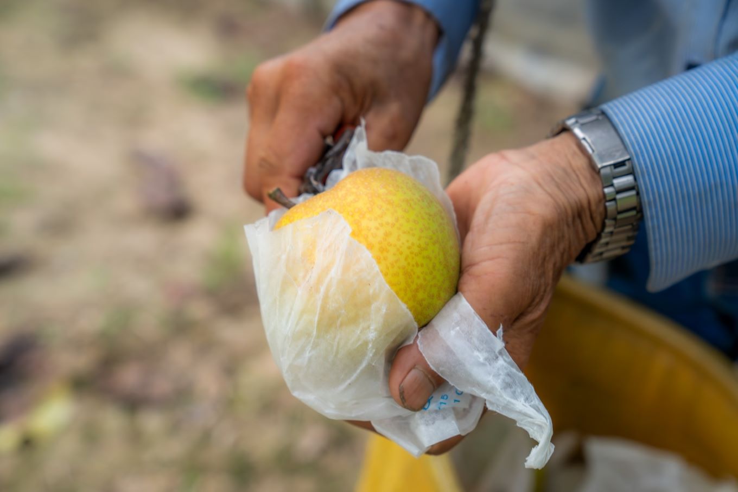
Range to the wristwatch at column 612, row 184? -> approx. 16.4 inches
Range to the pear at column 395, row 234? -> approx. 15.8 inches
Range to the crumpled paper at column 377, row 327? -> approx. 15.4 inches
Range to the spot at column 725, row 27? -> approx. 17.4 inches
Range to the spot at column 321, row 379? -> approx. 15.9 inches
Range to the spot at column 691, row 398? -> approx. 22.8 inches
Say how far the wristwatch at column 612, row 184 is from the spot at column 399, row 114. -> approx. 5.8 inches
